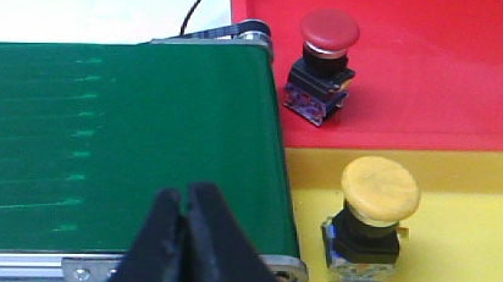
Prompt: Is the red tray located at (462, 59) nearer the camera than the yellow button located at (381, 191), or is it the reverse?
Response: yellow button

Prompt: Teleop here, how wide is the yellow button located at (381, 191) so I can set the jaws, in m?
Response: 0.036

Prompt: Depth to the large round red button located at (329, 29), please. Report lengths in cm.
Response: 38.4

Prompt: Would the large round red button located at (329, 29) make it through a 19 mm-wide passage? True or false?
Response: false

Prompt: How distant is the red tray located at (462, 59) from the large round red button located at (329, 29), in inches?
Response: 6.3

